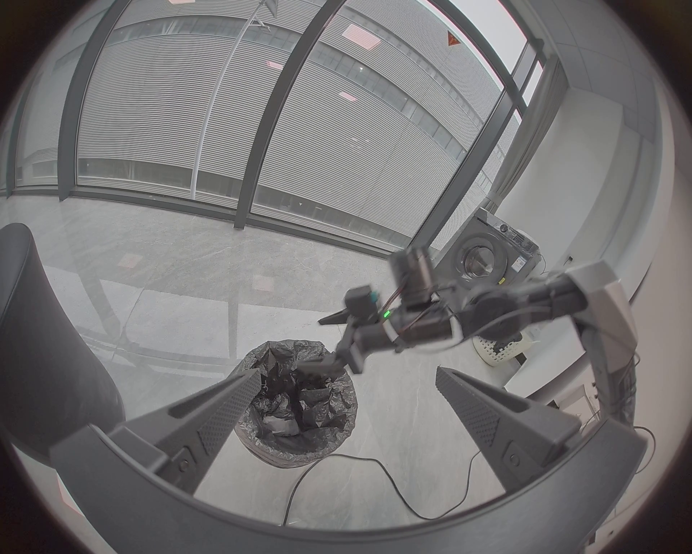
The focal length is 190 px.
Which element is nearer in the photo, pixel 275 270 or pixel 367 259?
pixel 275 270

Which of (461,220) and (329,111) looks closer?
(329,111)

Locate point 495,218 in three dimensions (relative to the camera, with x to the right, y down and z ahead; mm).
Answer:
(1132, -452, 1136)

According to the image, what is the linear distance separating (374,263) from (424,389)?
3.251 feet

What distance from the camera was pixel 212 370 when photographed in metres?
0.440

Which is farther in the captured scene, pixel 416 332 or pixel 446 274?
pixel 446 274

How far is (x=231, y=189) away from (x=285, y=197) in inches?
13.76

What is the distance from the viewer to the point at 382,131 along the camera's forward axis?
1014mm

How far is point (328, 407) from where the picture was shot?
12.53 inches

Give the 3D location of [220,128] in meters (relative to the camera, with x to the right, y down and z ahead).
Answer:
(-0.672, -0.808, 0.716)

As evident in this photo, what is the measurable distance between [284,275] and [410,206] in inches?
46.50

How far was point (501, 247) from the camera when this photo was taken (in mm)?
1107

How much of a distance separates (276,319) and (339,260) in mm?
681

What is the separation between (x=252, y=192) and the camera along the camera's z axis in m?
0.934

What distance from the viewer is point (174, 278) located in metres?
0.583

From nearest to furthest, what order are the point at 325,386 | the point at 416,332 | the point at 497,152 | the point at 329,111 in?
the point at 416,332 → the point at 325,386 → the point at 329,111 → the point at 497,152

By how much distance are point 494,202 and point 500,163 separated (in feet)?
1.354

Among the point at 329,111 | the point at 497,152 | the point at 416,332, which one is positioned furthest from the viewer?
the point at 497,152

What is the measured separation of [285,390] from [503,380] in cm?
151.4

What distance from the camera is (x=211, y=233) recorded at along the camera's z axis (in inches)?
34.60

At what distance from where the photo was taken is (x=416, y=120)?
1.001m

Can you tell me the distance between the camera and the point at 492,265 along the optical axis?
125.8 centimetres

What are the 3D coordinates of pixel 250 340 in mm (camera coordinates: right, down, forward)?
(-321, 209, 575)
